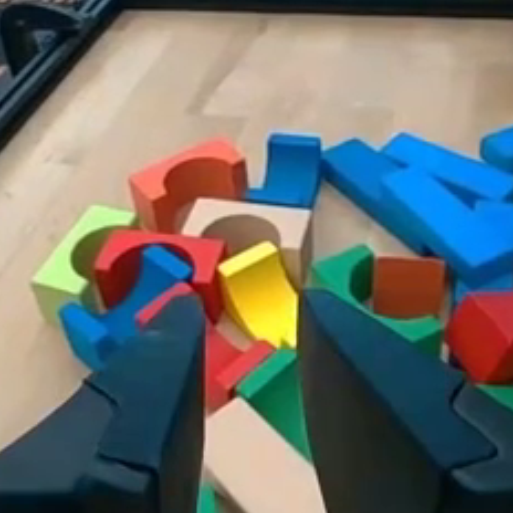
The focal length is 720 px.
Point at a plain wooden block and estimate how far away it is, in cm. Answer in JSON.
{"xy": [246, 224], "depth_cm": 36.3}
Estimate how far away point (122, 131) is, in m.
0.493
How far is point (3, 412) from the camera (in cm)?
32.6
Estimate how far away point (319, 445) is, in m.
0.093
